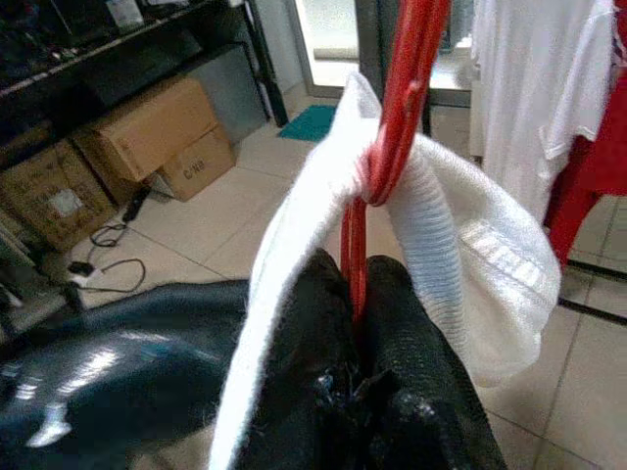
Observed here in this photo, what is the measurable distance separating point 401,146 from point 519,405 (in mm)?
979

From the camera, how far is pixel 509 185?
0.818 m

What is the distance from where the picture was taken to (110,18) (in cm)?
133.5

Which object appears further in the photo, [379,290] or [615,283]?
[615,283]

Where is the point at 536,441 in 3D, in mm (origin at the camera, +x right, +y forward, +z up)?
(456, 802, -434)

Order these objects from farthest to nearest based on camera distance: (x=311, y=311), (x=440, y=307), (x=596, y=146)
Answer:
(x=596, y=146)
(x=440, y=307)
(x=311, y=311)

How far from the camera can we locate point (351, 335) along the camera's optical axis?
0.066 metres

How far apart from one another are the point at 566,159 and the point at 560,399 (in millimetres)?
517

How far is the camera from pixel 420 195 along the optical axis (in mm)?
76

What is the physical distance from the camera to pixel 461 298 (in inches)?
3.67

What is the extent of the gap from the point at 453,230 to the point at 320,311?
35 mm

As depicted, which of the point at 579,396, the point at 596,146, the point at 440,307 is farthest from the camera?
the point at 579,396

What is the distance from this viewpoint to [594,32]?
53.3 centimetres

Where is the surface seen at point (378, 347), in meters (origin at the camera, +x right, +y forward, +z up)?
(0.011, 0.065, -0.019)

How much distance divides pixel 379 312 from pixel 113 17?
1.724m

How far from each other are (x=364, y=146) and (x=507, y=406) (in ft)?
3.182

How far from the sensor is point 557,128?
2.055 ft

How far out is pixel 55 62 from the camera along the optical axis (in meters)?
1.263

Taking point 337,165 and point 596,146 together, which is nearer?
point 337,165

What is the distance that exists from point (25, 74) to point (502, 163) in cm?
140.0

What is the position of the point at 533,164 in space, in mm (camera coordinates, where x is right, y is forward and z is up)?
(403, 720, 117)

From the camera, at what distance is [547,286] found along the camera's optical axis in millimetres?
119

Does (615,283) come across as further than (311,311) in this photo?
Yes
